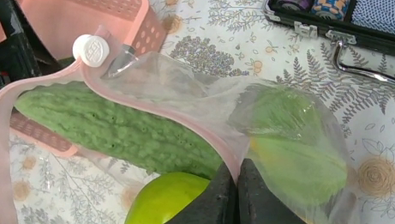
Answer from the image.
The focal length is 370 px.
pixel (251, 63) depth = 18.6 inches.
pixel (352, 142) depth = 16.0 inches.
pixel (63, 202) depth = 20.1 inches.
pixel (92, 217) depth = 19.2 inches.
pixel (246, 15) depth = 19.4 inches.
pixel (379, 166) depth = 15.3 inches.
